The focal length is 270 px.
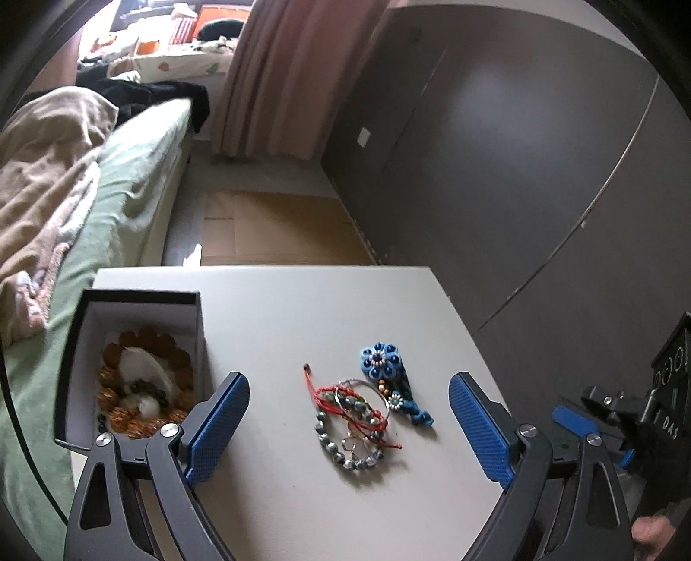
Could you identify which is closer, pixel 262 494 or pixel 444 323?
pixel 262 494

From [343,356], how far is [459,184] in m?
0.679

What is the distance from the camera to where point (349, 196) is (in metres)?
1.243

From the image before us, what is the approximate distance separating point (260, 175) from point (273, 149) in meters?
0.213

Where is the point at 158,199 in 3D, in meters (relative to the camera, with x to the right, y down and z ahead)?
(-0.465, -0.248, 0.498)

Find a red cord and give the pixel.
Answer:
[332, 409]

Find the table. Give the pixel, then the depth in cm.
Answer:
[302, 302], 26.5 cm

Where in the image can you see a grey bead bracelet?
[346, 453]

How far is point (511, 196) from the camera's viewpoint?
1.780 feet

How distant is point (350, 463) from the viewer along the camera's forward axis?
6.72 inches

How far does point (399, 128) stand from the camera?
2.890 feet

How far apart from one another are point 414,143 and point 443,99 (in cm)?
20.8

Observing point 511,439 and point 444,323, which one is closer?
point 511,439

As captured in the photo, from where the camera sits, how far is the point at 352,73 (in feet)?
3.401

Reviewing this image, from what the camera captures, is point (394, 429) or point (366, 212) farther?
point (366, 212)

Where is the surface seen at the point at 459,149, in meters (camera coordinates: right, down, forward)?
(0.339, -0.456, 0.661)

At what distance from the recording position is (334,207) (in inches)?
49.68

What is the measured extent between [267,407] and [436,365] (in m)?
0.179

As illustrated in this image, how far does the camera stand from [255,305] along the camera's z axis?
242 mm

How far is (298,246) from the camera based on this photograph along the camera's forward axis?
3.238 ft

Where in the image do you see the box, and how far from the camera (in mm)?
(134,302), 147 mm

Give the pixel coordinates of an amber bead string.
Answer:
(143,380)
